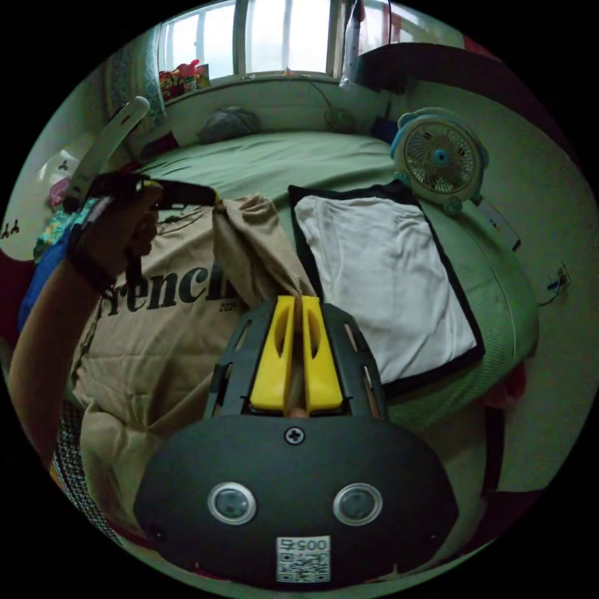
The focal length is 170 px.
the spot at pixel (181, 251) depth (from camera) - 27.5 cm
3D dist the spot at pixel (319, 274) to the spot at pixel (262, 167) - 48.9 cm
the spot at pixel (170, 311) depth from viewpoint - 23.7 cm
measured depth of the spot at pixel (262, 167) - 46.5 cm
